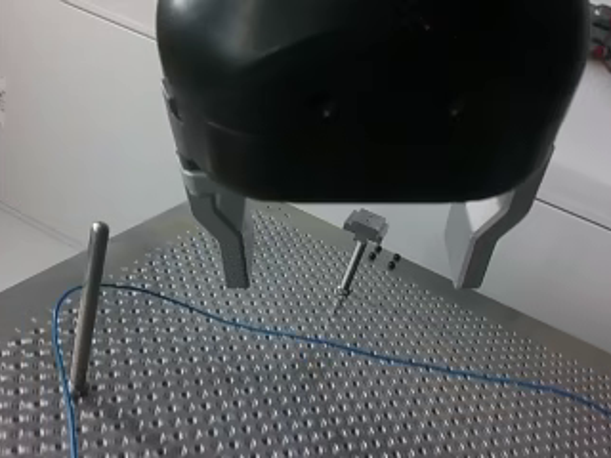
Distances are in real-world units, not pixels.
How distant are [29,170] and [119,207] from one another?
0.320 metres

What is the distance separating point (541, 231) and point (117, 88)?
1.068m

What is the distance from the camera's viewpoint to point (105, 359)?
1.644ft

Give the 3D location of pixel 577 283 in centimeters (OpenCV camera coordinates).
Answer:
(56.1, 11.2, 119.2)

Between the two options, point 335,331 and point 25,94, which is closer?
point 335,331

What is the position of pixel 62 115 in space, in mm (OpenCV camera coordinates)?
(-659, -307, 1595)

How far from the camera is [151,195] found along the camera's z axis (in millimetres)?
1566

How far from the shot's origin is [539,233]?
3.888ft

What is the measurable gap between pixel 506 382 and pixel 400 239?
691mm

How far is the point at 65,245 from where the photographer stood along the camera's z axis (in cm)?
174.8

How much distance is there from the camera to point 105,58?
4.823 ft

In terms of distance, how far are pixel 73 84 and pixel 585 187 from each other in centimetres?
128.4

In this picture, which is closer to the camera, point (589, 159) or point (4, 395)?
point (4, 395)

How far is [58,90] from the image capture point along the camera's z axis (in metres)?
1.571

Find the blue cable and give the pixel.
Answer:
(396, 359)

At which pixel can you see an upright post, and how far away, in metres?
(88,306), 0.421 metres

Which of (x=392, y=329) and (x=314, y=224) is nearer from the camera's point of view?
(x=392, y=329)

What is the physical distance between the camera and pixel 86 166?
5.329 ft

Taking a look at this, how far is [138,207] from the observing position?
1599 millimetres
